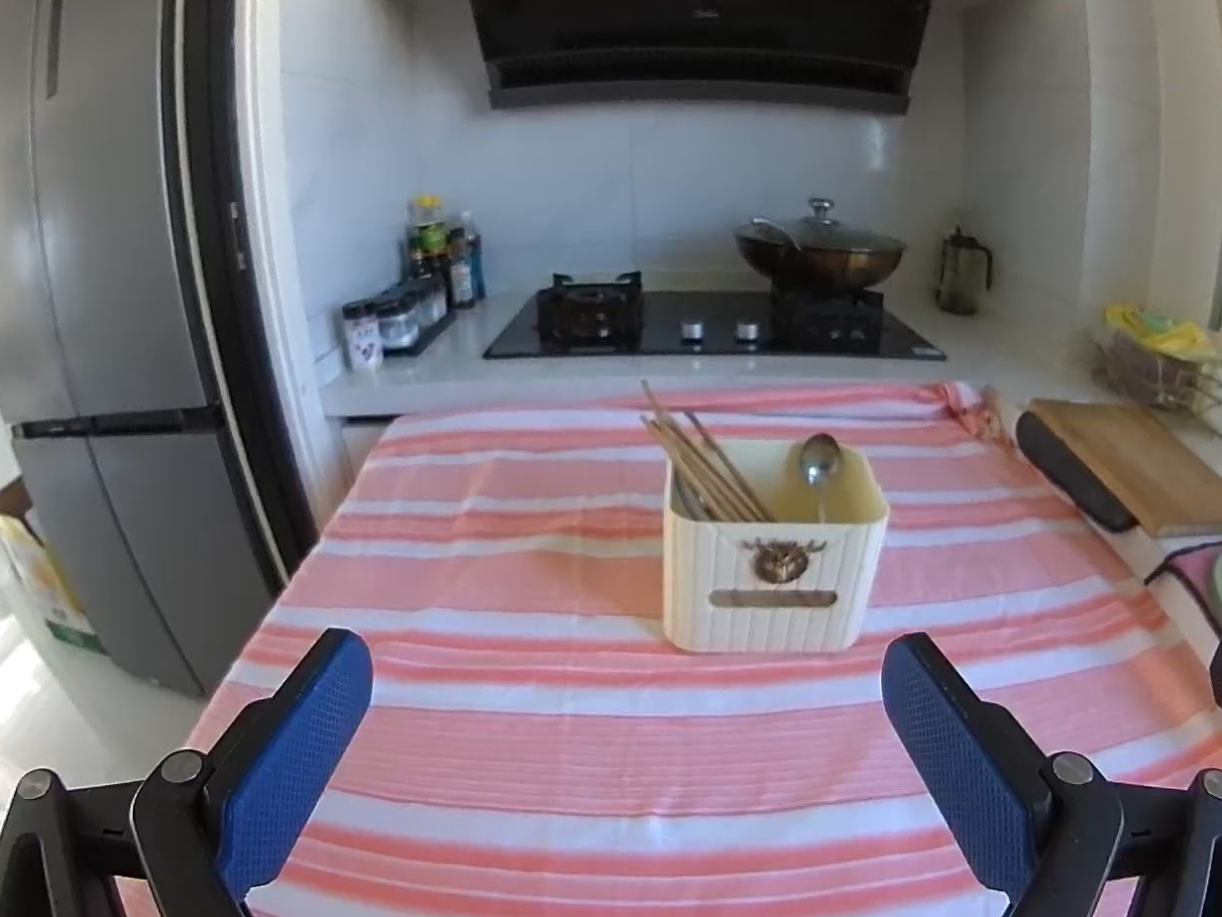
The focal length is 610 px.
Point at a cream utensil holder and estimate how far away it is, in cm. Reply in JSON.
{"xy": [790, 582], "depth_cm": 41.8}
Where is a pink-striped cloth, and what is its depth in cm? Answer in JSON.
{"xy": [587, 855], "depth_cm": 31.0}
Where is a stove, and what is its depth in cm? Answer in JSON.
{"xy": [609, 317], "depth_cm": 105.9}
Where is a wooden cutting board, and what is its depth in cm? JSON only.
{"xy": [1137, 465], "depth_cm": 52.9}
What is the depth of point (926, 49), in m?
1.039
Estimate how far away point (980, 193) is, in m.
1.096
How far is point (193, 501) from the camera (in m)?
0.917
